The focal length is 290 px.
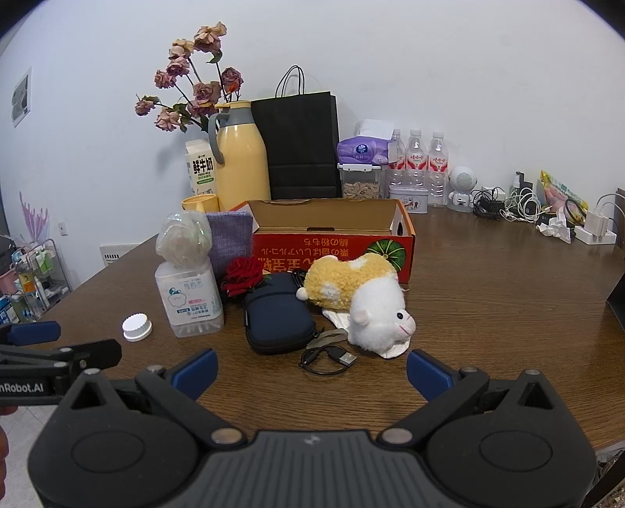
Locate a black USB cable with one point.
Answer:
[326, 358]

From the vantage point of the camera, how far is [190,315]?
30.2 cm

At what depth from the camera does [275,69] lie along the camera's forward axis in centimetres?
71.5

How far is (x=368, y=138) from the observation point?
2.191ft

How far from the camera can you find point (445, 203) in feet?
2.588

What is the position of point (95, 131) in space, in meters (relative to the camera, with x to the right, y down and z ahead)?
(-0.995, -0.689, 0.909)

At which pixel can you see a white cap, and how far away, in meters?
[136,327], 0.305 meters

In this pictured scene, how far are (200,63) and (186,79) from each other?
8.1 cm

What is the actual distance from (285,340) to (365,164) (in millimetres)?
559

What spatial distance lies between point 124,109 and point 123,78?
15.0 cm

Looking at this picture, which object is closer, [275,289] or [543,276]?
[275,289]

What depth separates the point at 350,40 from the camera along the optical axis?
2.058 ft

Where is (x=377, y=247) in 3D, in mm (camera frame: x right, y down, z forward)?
(83, -45, 374)

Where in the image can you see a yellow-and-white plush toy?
[363, 293]

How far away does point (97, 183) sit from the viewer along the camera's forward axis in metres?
1.034

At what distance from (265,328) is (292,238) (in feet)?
0.489

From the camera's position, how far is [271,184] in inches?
31.27

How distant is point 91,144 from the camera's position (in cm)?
94.6

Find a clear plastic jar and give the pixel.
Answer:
(191,299)

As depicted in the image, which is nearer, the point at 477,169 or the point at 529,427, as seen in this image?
the point at 529,427

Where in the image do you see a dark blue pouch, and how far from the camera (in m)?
(277, 314), 0.300 m

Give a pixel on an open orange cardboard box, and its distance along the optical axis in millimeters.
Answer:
(332, 244), 383 millimeters

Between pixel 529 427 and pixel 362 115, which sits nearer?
pixel 529 427
